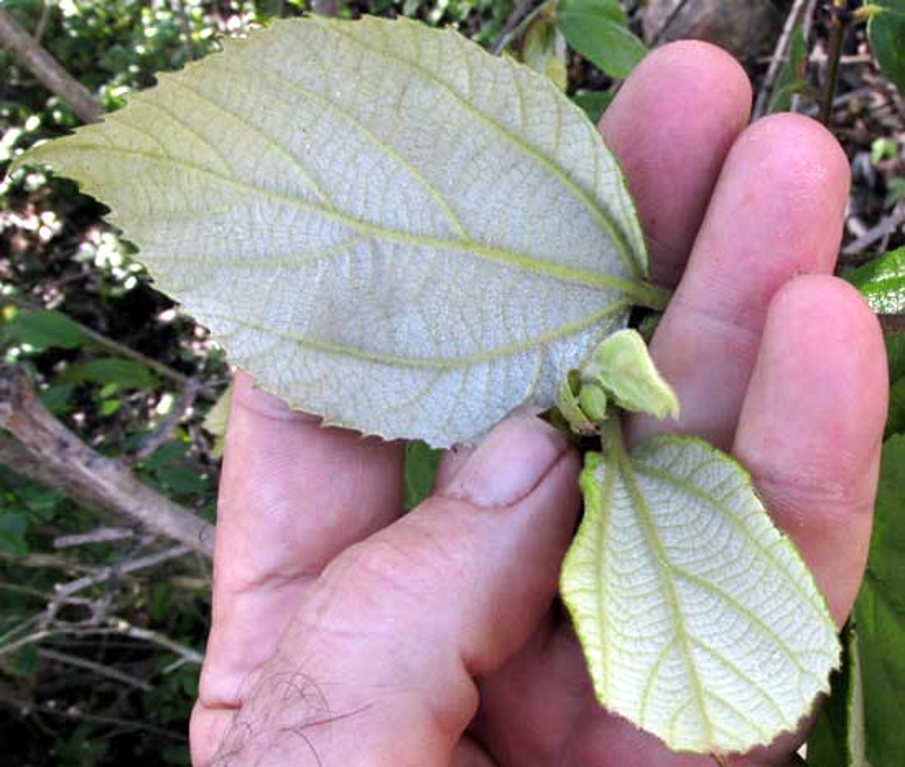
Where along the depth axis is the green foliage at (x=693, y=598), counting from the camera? 23.6 cm, roughly.
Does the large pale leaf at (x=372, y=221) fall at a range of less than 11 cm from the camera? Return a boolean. False
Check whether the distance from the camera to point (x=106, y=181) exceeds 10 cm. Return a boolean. True
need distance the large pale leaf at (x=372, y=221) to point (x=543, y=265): My estimate is 3.1 cm.
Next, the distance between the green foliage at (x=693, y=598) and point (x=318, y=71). Straight line: 10.6 cm.
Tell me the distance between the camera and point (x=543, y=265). Estimated at 27.0 cm.
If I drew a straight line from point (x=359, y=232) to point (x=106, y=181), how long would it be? ~4.3 cm
